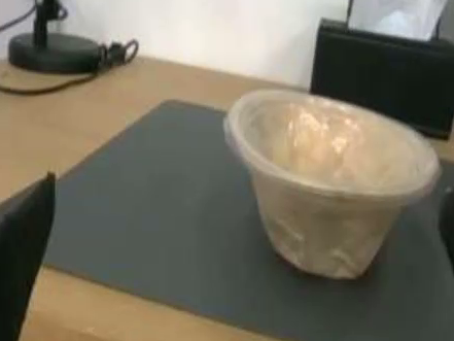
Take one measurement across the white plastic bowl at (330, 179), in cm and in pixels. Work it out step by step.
True size ≈ 13.7 cm
Edge pixels: (235, 102), (390, 227)
Apparent size = √((390 − 235)² + (227 − 102)²) = 199 px
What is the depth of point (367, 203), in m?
0.281
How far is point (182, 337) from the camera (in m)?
0.289
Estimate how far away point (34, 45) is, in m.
0.758
